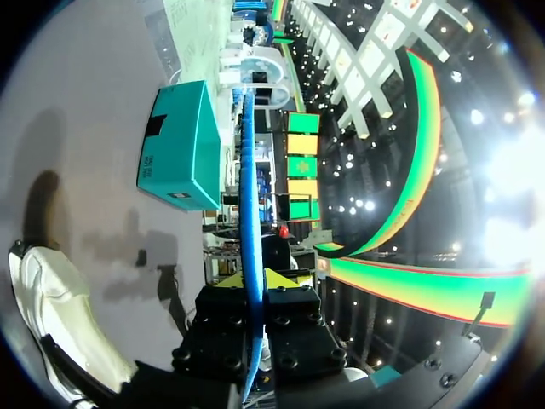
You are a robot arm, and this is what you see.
quick check: the spot at pixel (318,57) or the spot at pixel (390,167) closer to cam?
Answer: I'd say the spot at pixel (390,167).
is the camera less than 270 centimeters away from the spot at pixel (379,203)
Answer: no
Estimate how far from the lens the spot at pixel (383,210) is.
Answer: About 441 centimeters.
Which of these is closer to the viewer: the spot at pixel (378,158) or the spot at pixel (354,219)?
Answer: The nearer one is the spot at pixel (378,158).
I'd like the distance from the camera to the spot at pixel (352,77).
Answer: Approximately 453 centimeters.
